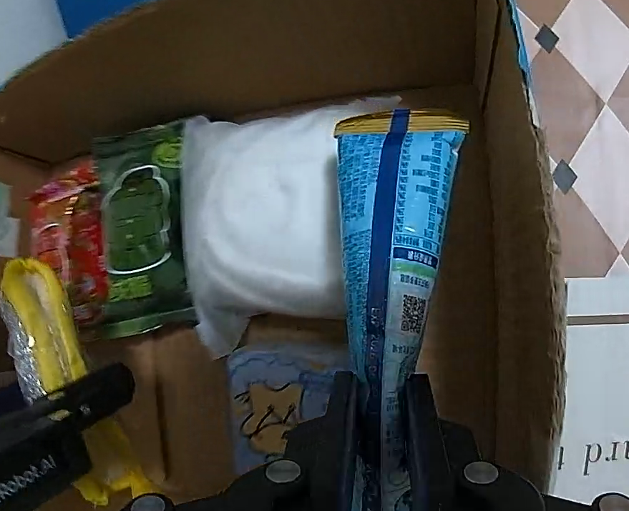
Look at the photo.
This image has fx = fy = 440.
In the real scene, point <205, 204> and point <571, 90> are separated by 20.0 centimeters, point to point.
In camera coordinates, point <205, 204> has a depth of 19.5 centimeters.
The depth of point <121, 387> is 17.4 centimeters.
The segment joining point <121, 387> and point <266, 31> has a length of 16.7 centimeters.
